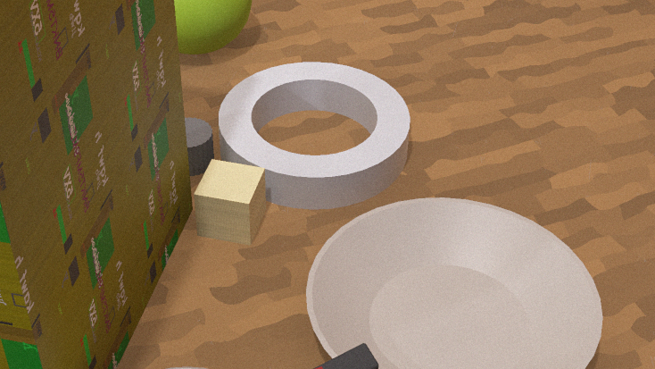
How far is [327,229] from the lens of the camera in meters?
0.573

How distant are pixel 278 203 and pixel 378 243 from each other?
0.073m

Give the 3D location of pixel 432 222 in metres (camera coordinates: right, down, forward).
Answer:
(0.057, 0.021, 0.554)

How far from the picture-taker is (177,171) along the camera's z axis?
541mm

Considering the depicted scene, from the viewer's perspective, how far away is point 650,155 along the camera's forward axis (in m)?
0.629

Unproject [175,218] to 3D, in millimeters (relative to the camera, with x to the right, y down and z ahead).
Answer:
(-82, 18, 551)

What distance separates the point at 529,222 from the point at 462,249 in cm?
3.9

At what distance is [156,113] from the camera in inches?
19.45

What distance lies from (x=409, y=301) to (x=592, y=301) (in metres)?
0.092

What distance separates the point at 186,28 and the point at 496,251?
0.255m

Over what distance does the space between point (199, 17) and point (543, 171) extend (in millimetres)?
239

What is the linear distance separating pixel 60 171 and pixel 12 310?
2.16 inches

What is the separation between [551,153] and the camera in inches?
24.75

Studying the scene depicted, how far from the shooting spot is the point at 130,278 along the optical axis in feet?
1.620

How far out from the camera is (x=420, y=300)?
0.527 metres

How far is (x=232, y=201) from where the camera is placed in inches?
21.39

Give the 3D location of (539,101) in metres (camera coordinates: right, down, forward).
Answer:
(0.140, -0.055, 0.670)

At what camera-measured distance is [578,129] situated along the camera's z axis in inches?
25.52
